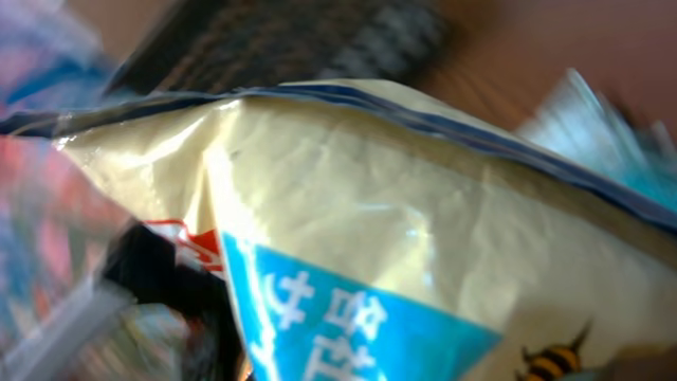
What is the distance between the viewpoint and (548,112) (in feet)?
1.018

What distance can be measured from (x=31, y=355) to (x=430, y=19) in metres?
0.617

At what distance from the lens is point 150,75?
391 mm

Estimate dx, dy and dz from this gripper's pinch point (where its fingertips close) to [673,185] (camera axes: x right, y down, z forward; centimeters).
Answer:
(20.8, -3.7, 11.4)

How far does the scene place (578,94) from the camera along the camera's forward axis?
30.1 cm

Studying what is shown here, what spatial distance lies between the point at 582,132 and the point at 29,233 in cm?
128.3

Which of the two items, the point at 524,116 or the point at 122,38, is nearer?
the point at 524,116

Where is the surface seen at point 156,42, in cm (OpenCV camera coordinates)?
(-19.4, -15.8, 36.8)

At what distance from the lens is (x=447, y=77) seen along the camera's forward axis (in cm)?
46.3

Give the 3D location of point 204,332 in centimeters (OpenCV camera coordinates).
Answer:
(-15.7, 17.3, 41.0)

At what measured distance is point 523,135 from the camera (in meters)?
0.312

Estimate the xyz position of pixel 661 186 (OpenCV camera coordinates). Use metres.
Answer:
(0.204, -0.001, 0.212)

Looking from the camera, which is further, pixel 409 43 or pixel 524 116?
pixel 409 43

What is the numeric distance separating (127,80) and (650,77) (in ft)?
1.642

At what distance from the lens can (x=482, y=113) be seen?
14.53 inches

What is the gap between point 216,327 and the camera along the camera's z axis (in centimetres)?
40.8

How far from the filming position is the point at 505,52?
1.362 feet

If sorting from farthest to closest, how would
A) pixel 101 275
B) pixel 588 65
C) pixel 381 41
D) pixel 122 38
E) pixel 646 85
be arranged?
1. pixel 122 38
2. pixel 381 41
3. pixel 101 275
4. pixel 588 65
5. pixel 646 85

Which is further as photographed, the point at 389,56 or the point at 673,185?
the point at 389,56

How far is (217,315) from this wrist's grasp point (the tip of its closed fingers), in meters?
0.376

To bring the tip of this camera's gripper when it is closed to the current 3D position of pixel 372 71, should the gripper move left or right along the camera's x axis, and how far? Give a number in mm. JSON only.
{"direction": "right", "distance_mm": 49}

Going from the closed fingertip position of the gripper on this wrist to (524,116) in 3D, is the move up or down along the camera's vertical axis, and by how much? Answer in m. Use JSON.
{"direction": "up", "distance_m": 0.104}

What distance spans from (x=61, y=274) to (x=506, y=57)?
48.09 inches

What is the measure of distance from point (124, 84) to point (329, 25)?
24.6cm

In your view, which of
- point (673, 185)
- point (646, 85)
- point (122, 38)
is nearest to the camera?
point (673, 185)

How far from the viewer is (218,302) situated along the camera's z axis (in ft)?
1.423

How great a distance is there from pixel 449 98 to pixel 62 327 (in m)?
0.527
